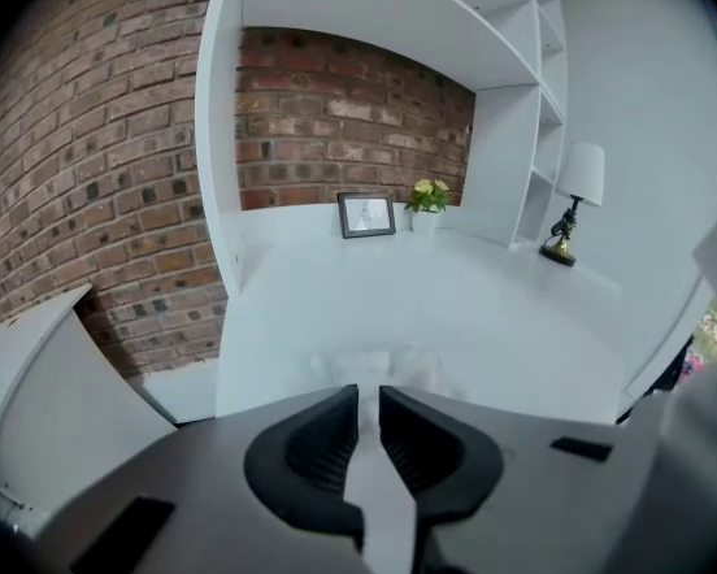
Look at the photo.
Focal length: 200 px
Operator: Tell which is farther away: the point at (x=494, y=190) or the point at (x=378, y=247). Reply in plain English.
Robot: Looks like the point at (x=494, y=190).
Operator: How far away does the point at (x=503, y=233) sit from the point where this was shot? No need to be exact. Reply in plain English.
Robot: 0.51 m, roughly.
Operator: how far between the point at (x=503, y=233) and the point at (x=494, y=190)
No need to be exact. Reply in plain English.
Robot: My estimate is 0.14 m.
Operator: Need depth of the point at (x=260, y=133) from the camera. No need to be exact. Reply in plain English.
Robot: 0.37 m or so.
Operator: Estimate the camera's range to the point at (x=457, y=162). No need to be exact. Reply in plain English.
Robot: The point at (x=457, y=162) sits about 0.63 m away.
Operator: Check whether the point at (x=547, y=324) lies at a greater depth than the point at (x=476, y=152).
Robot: No.
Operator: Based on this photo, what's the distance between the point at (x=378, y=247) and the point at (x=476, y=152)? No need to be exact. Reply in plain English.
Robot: Estimated: 0.51 m.
